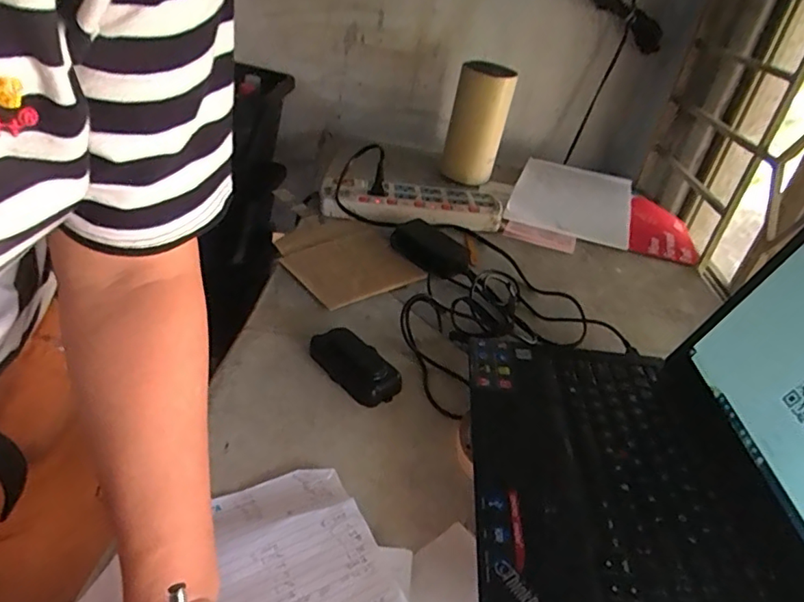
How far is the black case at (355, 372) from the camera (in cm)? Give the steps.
Opposite edges: (320, 333), (390, 401)
Physical size: about 10.0 cm
Apparent size = sqrt((390 - 320)^2 + (401 - 333)^2) = 98 px
Focal length: about 530 px
Distance = focal length * physical size / apparent size = 530 * 10.0 / 98 = 54.1 cm
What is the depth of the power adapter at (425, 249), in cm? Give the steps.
Opposite edges: (396, 226), (467, 273)
Physical size: about 11.9 cm
Apparent size = sqrt((467 - 396)^2 + (273 - 226)^2) = 85 px
Distance = focal length * physical size / apparent size = 530 * 11.9 / 85 = 74.2 cm
